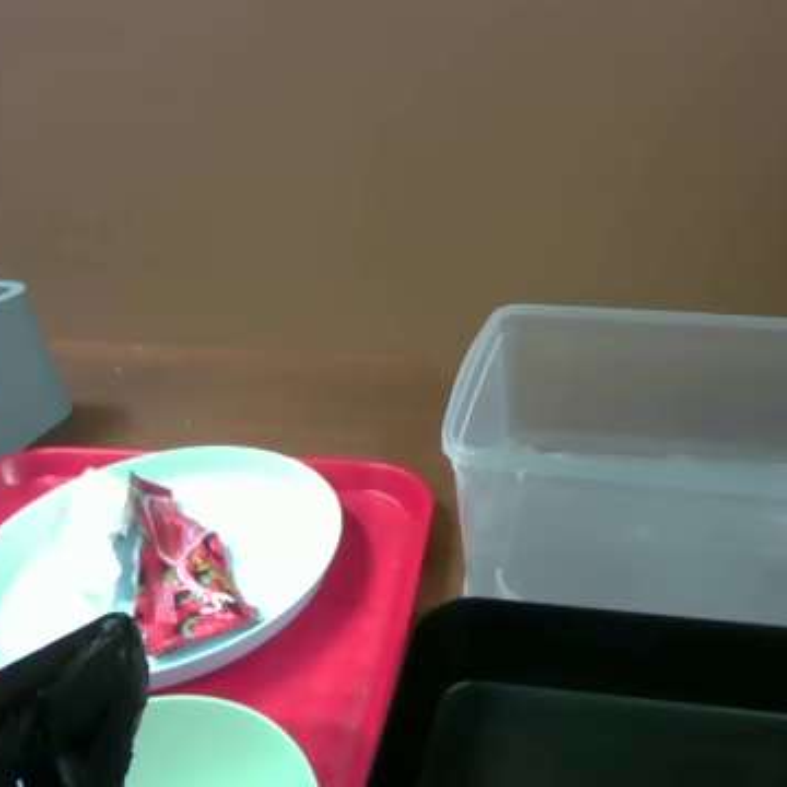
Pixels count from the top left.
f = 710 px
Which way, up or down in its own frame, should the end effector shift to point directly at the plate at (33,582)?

down

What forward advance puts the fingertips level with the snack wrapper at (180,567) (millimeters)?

218 mm

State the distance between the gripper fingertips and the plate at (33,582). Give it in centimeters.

36.0 cm

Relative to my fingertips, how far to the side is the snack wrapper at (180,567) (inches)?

6.2 in left

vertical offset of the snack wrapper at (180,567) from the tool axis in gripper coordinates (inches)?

6.3 in down

